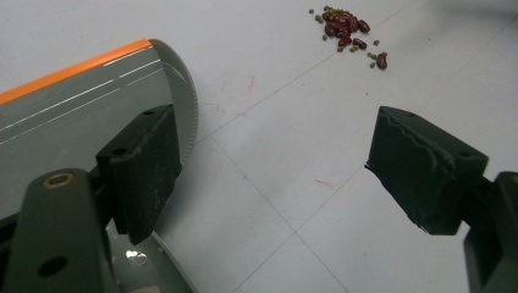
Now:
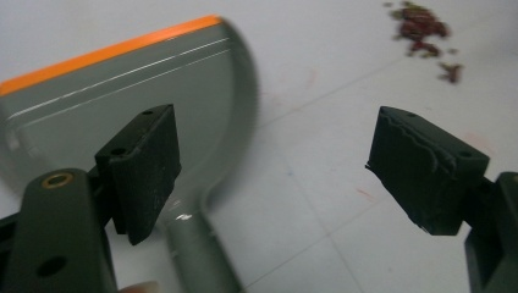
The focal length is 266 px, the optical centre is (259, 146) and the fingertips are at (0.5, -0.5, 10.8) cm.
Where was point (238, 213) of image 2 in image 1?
[195, 227]
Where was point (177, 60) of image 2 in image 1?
[116, 82]
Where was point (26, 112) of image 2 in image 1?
out of view
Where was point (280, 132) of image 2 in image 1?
[228, 138]
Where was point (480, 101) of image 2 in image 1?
[410, 81]
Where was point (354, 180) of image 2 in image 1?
[311, 171]
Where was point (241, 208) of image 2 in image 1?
[197, 221]
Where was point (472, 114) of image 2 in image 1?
[405, 93]
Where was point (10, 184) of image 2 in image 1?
out of view
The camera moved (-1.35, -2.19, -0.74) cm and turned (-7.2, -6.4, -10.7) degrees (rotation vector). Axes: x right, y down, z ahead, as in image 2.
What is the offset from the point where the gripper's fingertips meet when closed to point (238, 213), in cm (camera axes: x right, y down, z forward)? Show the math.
In image 1: (195, 227)
Lens distortion: small
Without the rotation = (195, 227) rotated by (7.2, 6.4, 10.7) degrees = (217, 181)
Parallax in y = 181 - 213 = -32 px
Pixels from centre = 181 - 146 = 35 px
Depth = (focal length * move down - pixels from centre * move ahead) / parallax = (266 * (-2.19) - 35 * (-0.74)) / (-32) = (-582.54 - (-25.9)) / (-32) = -556.64 / (-32) = 17.4 cm
Right of the camera = (x - centre x) * depth / focal length = (238 - 259) * 17.4 / 266 = -1.4 cm
Down from the camera = (y - centre y) * depth / focal length = (213 - 146) * 17.4 / 266 = 4.4 cm
Offset = (right, down, depth) - fingertips = (-1.4, 4.4, 17.4) - (0.5, -0.5, 10.8) = (-1.9, 4.9, 6.6) cm
Is that point where the fingertips would close? no
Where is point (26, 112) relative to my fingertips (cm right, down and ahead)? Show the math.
In image 1: out of view, so can't triangulate
Depth by eye ~ 19.0 cm
Right of the camera ~ -16.8 cm
Down from the camera ~ -2.4 cm
Offset = (right, down, depth) - fingertips = (-16.8, -2.4, 19.0) - (0.5, -0.5, 10.8) = (-17.3, -1.9, 8.2) cm
Is that point where the fingertips would close? no
